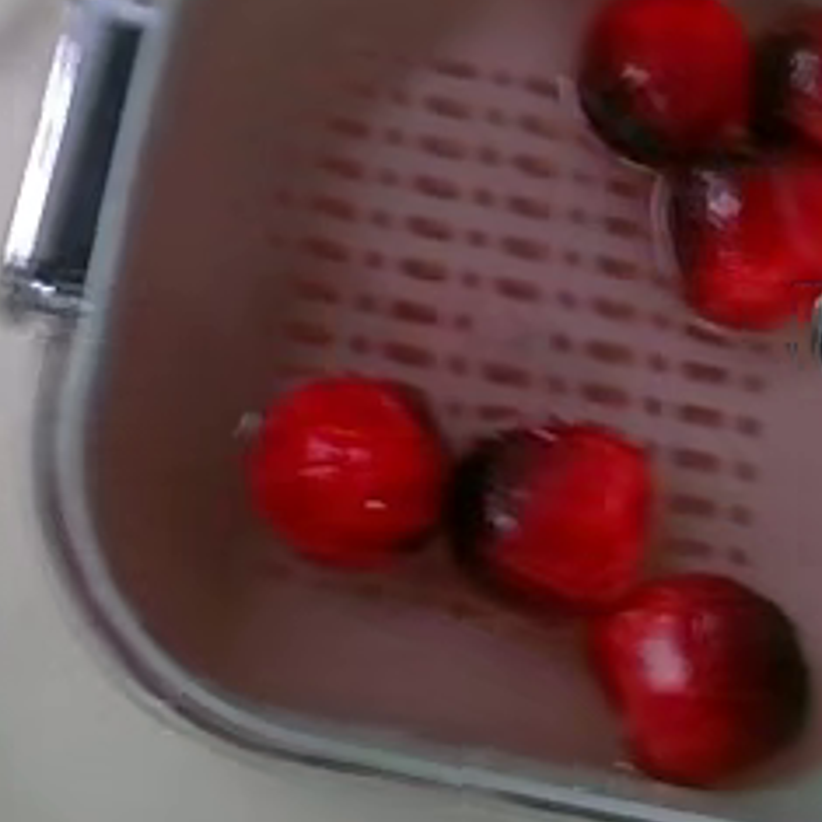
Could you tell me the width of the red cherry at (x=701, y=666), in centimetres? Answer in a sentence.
In reality, the red cherry at (x=701, y=666) is 3.0 centimetres wide.
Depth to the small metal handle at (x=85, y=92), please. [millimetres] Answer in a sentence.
The small metal handle at (x=85, y=92) sits 180 millimetres from the camera.
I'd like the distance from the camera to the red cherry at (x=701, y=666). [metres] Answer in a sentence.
Along the camera's viewing axis, the red cherry at (x=701, y=666) is 0.214 metres out.
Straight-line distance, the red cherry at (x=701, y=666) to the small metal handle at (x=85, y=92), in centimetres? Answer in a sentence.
The straight-line distance between the red cherry at (x=701, y=666) and the small metal handle at (x=85, y=92) is 13.1 centimetres.
